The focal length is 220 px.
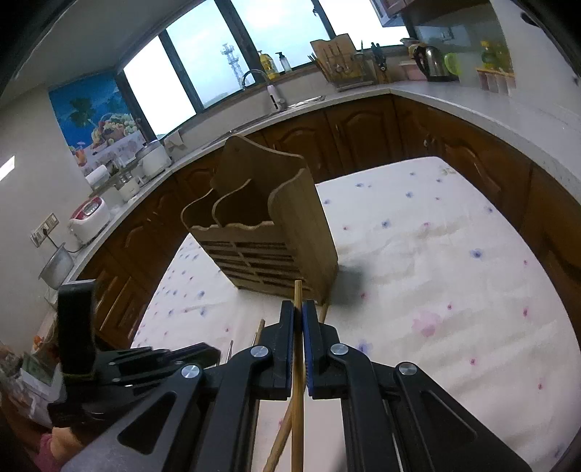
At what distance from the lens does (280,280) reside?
23.9 cm

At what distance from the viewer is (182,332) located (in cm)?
28.8

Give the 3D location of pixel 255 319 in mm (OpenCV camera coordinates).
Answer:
(-47, 85, 261)

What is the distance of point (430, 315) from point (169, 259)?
137.9 centimetres

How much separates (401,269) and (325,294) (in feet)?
0.300

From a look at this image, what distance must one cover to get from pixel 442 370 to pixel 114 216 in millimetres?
1552

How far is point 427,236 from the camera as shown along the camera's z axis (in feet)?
0.815

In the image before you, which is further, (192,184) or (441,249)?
(192,184)

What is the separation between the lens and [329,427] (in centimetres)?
14.2

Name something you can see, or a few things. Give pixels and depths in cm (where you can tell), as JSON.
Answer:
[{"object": "holder", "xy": [305, 236], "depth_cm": 20.0}, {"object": "long wooden chopstick", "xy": [298, 381]}]

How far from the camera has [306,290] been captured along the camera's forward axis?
232 mm

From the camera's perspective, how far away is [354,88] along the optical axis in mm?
1147

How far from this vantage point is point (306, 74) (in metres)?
1.223

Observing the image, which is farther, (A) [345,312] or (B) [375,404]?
(A) [345,312]

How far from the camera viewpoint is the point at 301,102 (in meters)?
1.288

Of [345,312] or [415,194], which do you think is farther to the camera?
[415,194]

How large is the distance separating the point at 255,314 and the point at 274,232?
0.429 feet

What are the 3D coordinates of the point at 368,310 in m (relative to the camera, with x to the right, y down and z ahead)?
(0.076, 0.063, 0.214)
